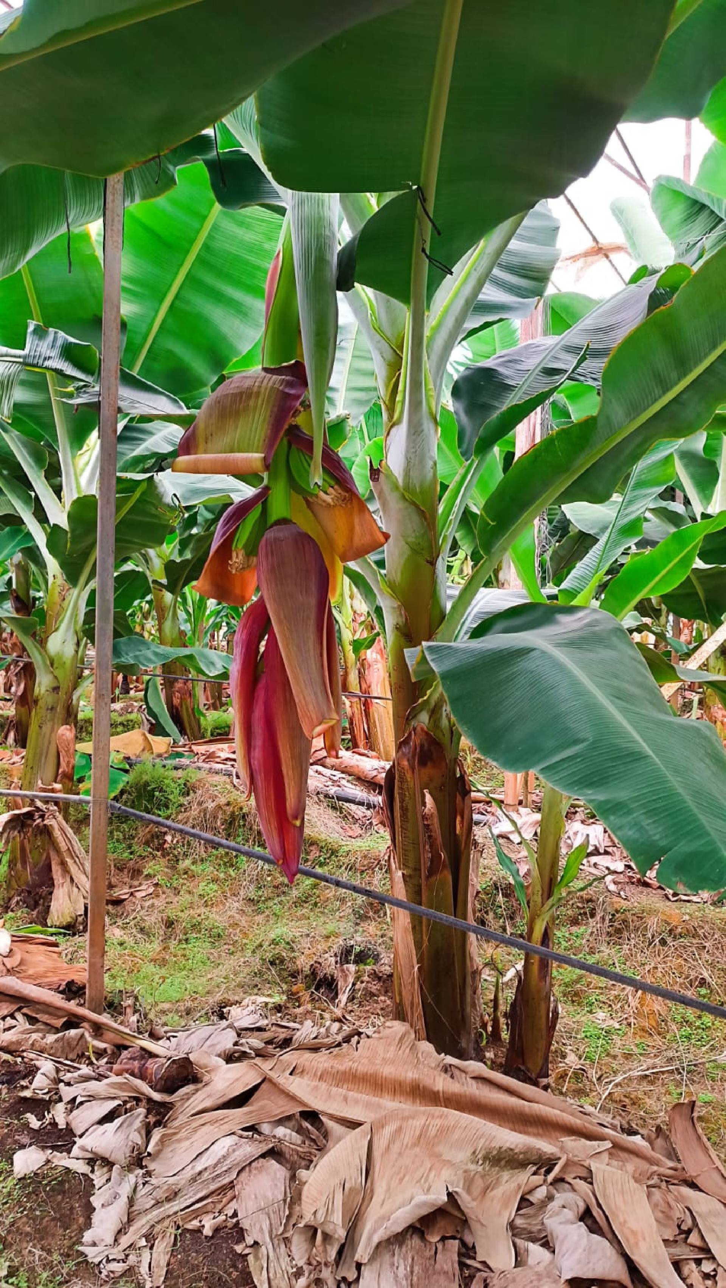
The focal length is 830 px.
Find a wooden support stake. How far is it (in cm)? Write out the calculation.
Position in the image: (106, 580)
Opposite edges: (99, 1011), (118, 174)
Span in the image = √((118 − 99)² + (1011 − 174)²) = 837 px
Physical span ≈ 177.4 cm
Distance from the camera = focal length × physical span / span in the image = 830 × 177.4 / 837 = 175.9 cm
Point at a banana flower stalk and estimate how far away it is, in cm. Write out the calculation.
Position in the image: (286, 580)
Opposite edges: (267, 367), (293, 873)
Span in the image = √((293 − 267)² + (873 − 367)²) = 507 px
Physical span ≈ 88.8 cm
Distance from the camera = focal length × physical span / span in the image = 830 × 88.8 / 507 = 145.4 cm
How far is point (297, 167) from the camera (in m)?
1.30
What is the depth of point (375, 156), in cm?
134.6
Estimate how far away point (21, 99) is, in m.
1.10
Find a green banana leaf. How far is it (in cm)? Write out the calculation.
Position in the image: (317, 300)
Opposite edges: (314, 192), (319, 483)
Span in the image = √((319 − 314)² + (483 − 192)²) = 291 px
Physical span ≈ 46.1 cm
Distance from the camera = focal length × physical span / span in the image = 830 × 46.1 / 291 = 131.5 cm
